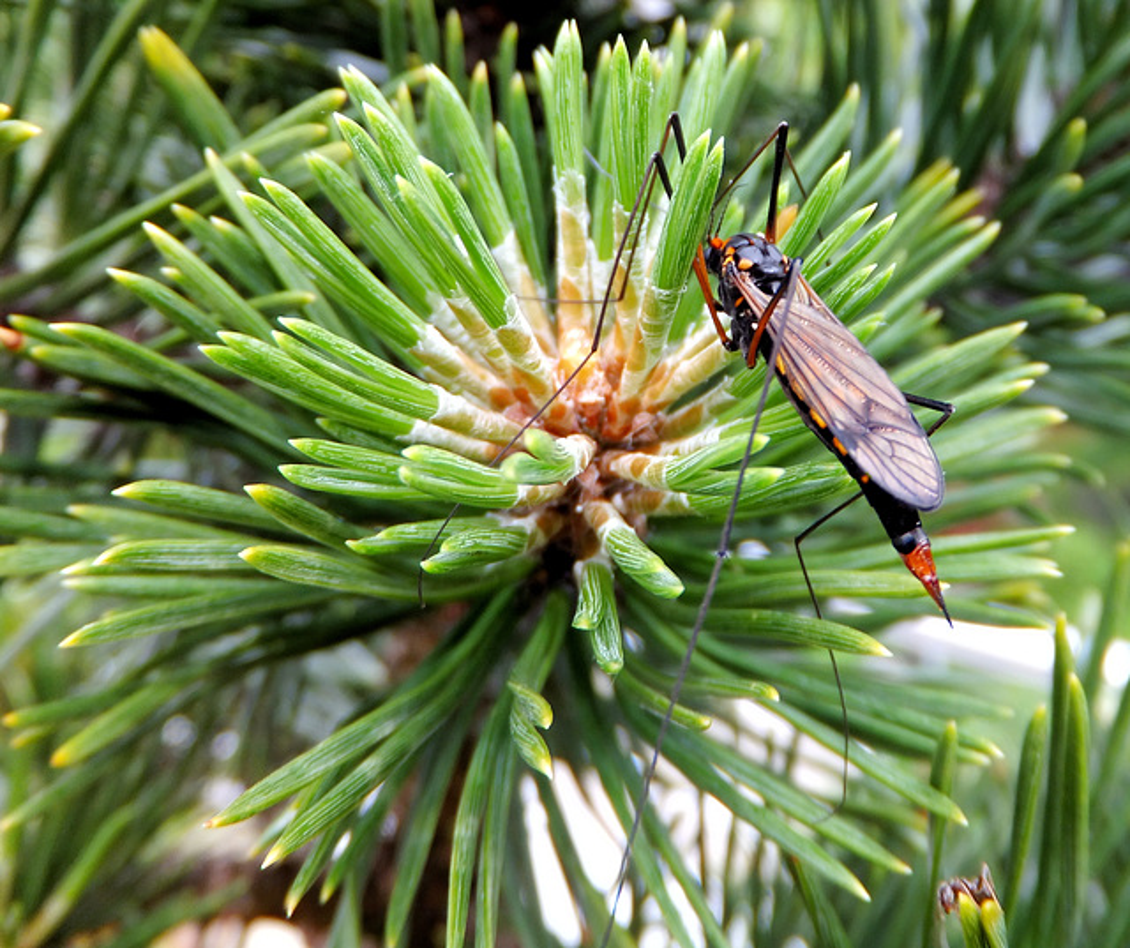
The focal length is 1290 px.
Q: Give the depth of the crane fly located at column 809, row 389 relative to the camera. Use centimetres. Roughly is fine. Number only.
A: 7
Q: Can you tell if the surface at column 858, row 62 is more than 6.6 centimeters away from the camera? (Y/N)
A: Y
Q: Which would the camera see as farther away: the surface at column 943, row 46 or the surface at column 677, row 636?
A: surface at column 943, row 46
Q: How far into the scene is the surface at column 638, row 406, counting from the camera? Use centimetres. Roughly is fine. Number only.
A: 7
